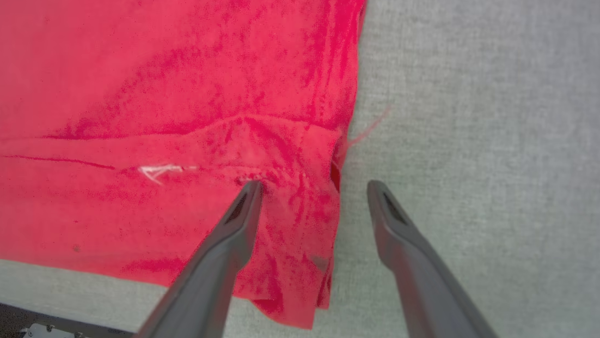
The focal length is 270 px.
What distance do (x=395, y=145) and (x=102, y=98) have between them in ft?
0.449

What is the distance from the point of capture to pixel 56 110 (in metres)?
0.130

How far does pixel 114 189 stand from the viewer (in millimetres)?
126

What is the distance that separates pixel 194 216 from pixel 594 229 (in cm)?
18.3

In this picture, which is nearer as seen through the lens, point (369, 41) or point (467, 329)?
point (467, 329)

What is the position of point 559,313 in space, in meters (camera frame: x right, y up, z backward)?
(0.122, -0.068, -0.114)

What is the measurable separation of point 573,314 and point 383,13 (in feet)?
0.546

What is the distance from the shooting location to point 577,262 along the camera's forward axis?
113mm

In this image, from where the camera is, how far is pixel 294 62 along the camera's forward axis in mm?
118

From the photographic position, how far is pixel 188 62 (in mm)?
122

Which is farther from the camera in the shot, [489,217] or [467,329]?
[489,217]

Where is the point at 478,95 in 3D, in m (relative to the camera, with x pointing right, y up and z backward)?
(0.079, 0.033, -0.115)

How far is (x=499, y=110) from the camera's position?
114 mm

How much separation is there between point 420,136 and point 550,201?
0.220 feet

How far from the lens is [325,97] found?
11.5 cm

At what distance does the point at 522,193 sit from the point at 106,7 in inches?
8.22

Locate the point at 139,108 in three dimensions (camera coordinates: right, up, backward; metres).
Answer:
(-0.074, 0.028, -0.126)

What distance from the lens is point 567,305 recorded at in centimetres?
11.4

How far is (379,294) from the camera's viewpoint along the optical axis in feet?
0.396

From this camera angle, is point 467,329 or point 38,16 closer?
point 467,329

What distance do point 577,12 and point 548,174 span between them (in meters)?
0.077
